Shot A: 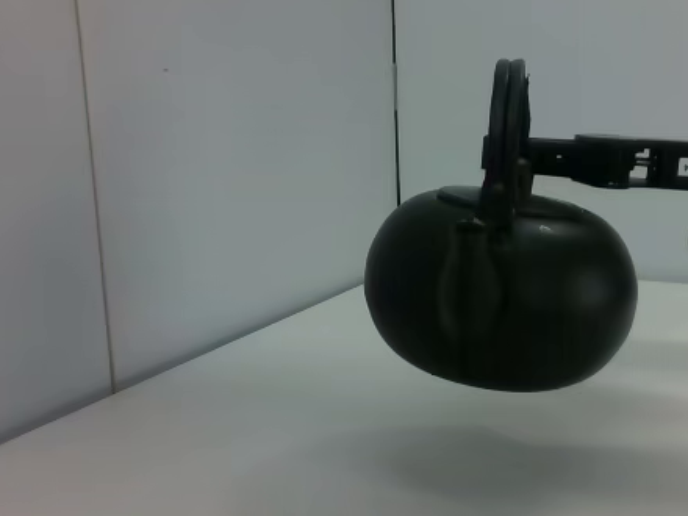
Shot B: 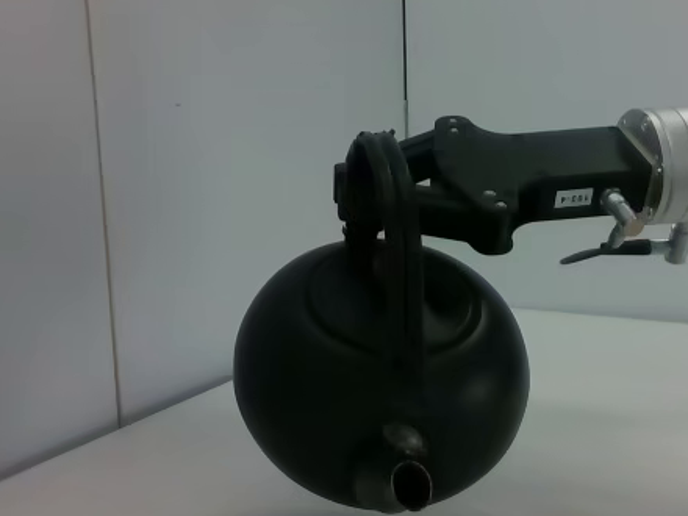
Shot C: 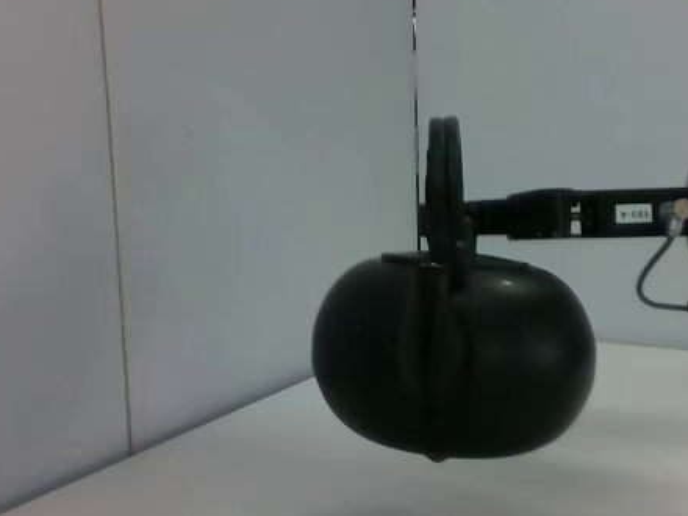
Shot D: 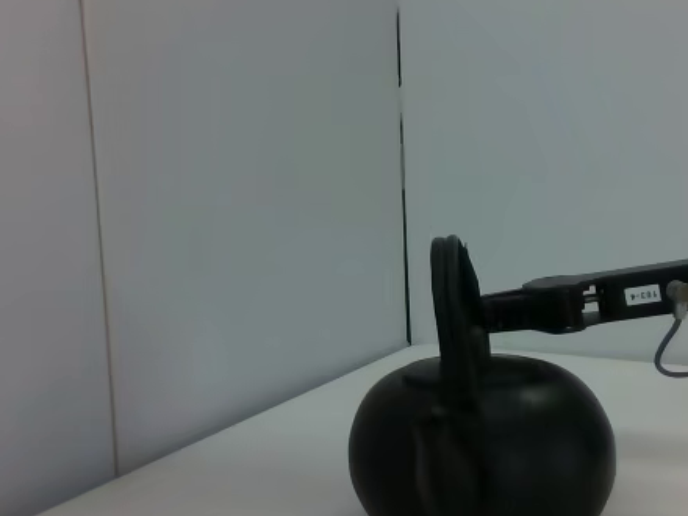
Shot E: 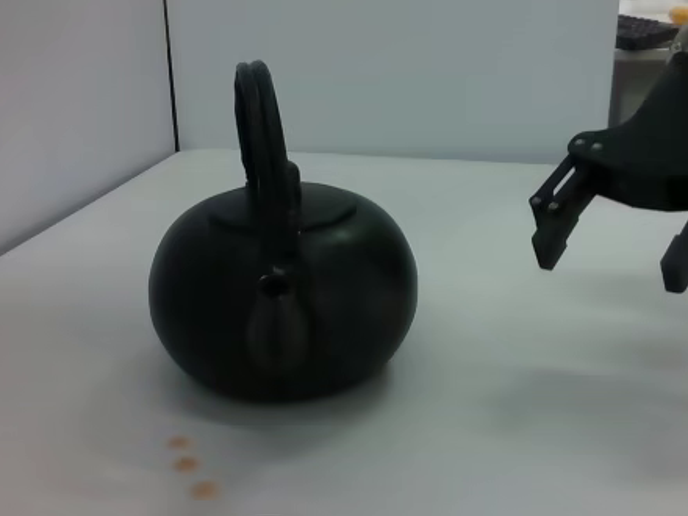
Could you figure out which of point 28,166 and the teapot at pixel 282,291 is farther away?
Point 28,166.
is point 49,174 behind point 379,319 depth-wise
Yes.
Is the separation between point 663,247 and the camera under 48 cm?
No.
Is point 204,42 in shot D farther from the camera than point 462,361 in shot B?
Yes.
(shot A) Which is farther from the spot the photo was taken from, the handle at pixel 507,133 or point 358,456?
Point 358,456.
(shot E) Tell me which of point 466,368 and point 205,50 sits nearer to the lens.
Point 466,368.
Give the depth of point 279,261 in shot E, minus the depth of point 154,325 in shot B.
-25.4 cm.
